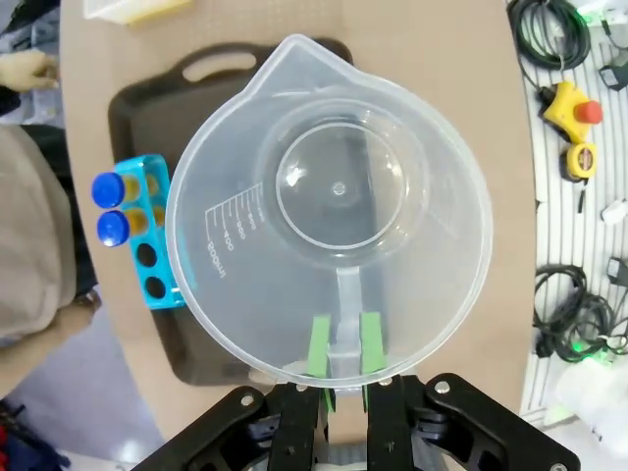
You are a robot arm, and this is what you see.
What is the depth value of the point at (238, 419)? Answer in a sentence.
The camera is 9.5 cm from the point at (238, 419).
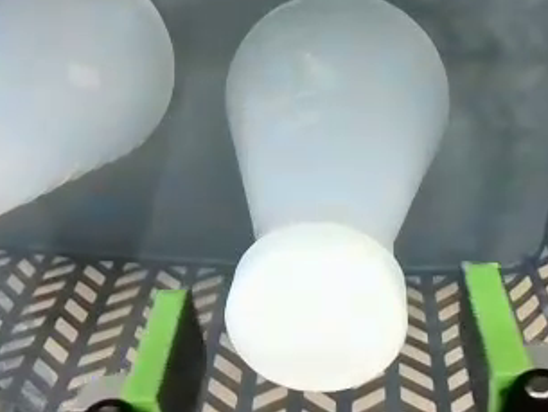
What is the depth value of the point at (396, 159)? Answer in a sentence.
The camera is 17.6 cm from the point at (396, 159).
